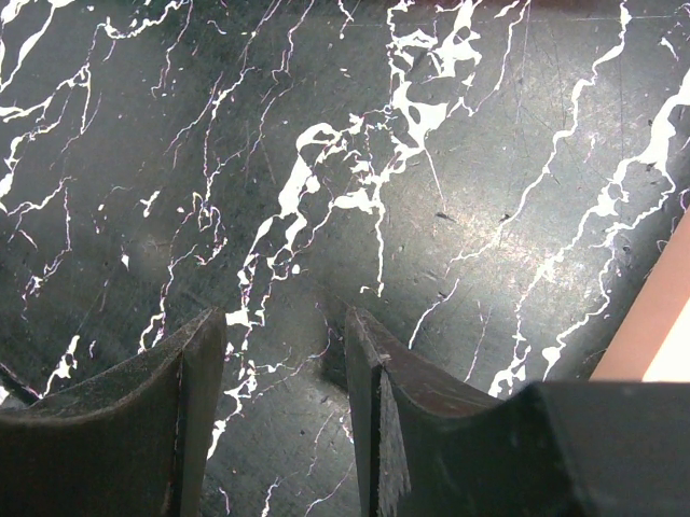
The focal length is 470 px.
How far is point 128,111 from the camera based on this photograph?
255mm

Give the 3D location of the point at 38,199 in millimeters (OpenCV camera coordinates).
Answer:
(-182, -35, 262)

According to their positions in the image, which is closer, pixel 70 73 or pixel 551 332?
pixel 551 332

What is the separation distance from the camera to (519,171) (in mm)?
219

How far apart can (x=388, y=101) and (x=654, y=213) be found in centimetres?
12.7

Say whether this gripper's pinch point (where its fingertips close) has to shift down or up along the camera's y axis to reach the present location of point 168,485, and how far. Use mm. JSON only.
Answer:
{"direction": "down", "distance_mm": 22}

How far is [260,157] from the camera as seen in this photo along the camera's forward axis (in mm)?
240

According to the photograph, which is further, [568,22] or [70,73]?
[70,73]

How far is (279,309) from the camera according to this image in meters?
0.234

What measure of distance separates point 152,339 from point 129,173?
0.306ft

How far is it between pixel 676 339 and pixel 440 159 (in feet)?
0.382

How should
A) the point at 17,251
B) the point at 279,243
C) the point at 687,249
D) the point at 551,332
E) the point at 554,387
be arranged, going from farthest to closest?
the point at 17,251, the point at 279,243, the point at 551,332, the point at 687,249, the point at 554,387

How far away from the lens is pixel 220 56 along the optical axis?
0.812ft

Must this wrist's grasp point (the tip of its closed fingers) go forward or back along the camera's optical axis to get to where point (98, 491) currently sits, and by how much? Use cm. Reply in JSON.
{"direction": "back", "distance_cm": 9.1}

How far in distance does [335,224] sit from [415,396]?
6.37 inches

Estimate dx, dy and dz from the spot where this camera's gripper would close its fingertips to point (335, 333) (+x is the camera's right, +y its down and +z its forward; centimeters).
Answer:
(1.5, 1.7, 8.1)

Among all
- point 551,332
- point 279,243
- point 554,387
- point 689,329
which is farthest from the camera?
point 279,243

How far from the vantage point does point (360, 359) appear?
0.107 m

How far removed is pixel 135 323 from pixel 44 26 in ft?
0.625

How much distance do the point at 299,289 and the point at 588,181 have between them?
0.460ft

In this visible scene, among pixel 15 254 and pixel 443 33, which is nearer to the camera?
pixel 443 33

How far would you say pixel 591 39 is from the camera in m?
0.218

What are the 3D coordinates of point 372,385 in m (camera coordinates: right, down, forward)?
(0.005, 0.024, 0.090)

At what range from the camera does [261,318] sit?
9.25 inches

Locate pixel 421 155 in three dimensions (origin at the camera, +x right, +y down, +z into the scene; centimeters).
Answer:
(3.6, -4.9, 22.7)

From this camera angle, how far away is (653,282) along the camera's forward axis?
20.1 cm

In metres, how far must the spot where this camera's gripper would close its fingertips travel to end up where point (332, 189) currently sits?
0.102
